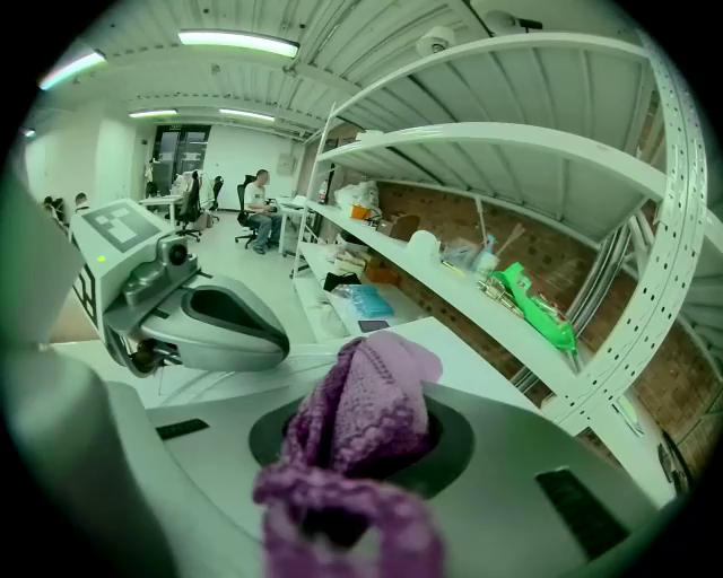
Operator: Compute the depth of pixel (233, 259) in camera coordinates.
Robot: 210 centimeters
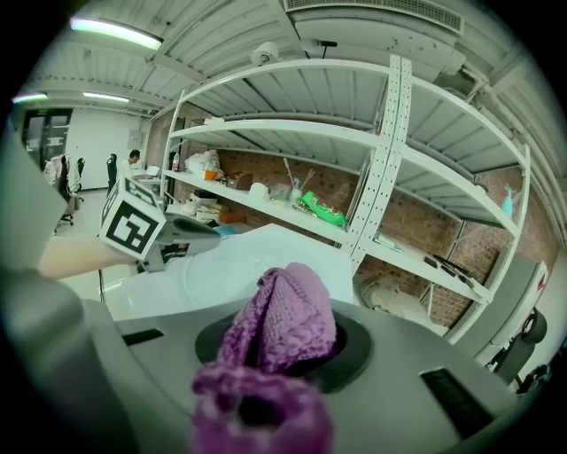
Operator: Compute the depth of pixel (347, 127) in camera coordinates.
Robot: 97 centimeters
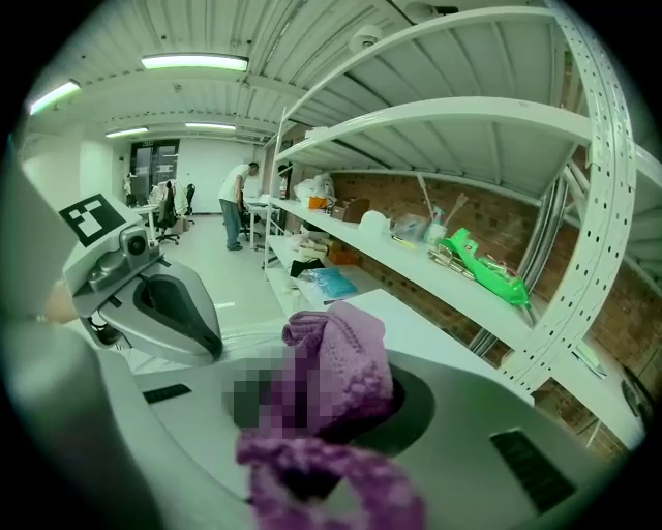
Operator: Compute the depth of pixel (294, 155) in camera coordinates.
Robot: 108 centimeters
